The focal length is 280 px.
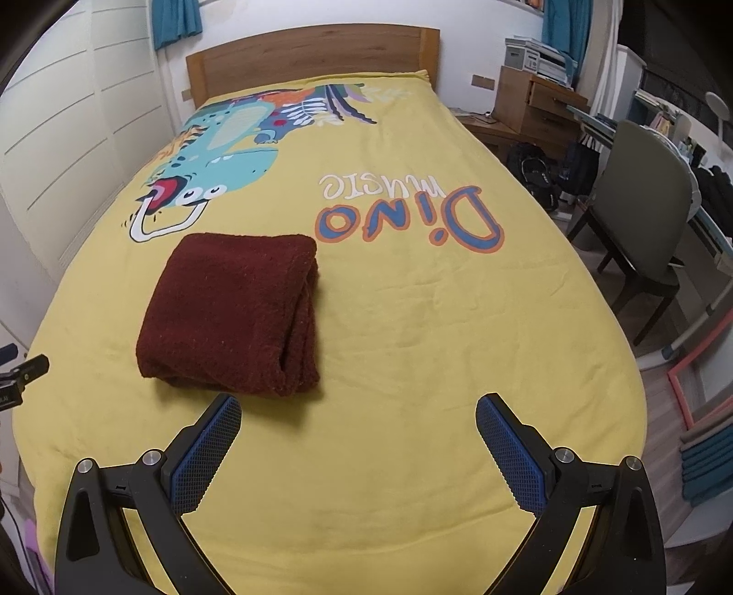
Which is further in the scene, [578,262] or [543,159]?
[543,159]

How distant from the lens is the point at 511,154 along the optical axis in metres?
1.343

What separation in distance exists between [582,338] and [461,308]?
8.90 inches

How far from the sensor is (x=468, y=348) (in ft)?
1.169

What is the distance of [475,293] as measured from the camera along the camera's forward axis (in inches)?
16.00

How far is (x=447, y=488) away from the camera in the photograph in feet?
0.865

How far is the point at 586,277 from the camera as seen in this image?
1.469 feet

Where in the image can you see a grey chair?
(640, 220)

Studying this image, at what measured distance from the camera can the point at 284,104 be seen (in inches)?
42.55

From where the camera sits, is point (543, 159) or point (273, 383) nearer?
point (273, 383)

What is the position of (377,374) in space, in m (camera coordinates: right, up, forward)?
(0.020, -0.075, 0.343)

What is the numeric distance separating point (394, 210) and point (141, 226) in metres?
0.650

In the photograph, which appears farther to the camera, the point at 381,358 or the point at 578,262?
the point at 578,262

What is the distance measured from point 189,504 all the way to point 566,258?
659 millimetres

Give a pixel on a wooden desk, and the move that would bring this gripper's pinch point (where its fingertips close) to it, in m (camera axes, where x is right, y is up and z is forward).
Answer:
[537,110], offset (1.062, 1.268, 0.996)

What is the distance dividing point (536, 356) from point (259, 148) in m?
0.976

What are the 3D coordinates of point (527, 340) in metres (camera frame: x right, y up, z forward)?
(0.241, -0.039, 0.360)

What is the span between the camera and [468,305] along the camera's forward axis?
39.3cm

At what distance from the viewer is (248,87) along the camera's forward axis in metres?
1.229
